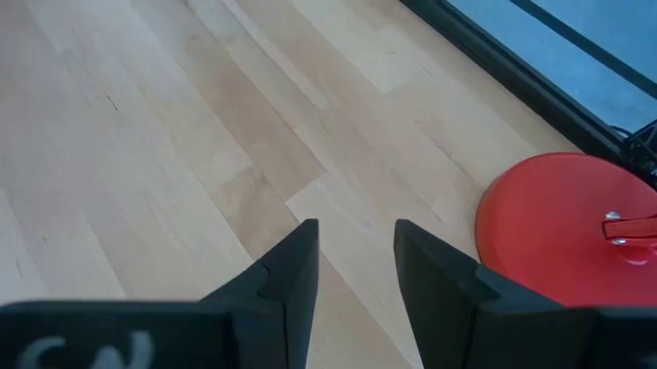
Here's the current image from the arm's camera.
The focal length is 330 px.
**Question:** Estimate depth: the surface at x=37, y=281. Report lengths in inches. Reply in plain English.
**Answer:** The z-distance from the camera to the surface at x=37, y=281 is 10.4 in.

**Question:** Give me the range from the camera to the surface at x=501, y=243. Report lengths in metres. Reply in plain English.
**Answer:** The surface at x=501, y=243 has a depth from the camera of 0.247 m.

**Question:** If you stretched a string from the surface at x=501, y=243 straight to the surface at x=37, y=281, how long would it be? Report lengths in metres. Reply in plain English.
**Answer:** The segment joining the surface at x=501, y=243 and the surface at x=37, y=281 has a length of 0.363 m.

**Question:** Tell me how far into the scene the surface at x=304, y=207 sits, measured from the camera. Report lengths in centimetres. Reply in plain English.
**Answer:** In this image, the depth of the surface at x=304, y=207 is roughly 28.5 cm.

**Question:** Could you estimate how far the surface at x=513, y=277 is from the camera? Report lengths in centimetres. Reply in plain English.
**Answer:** Seen from the camera, the surface at x=513, y=277 lies at a depth of 23.8 cm.

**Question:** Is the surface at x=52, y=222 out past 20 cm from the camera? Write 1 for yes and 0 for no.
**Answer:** 1

